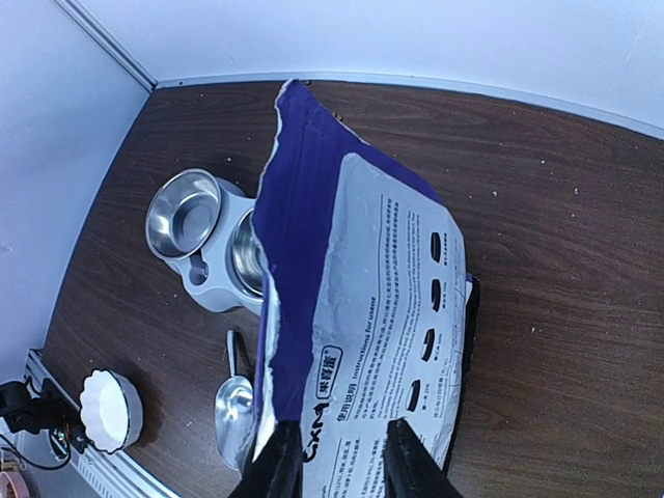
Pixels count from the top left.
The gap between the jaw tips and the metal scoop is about 339 mm.
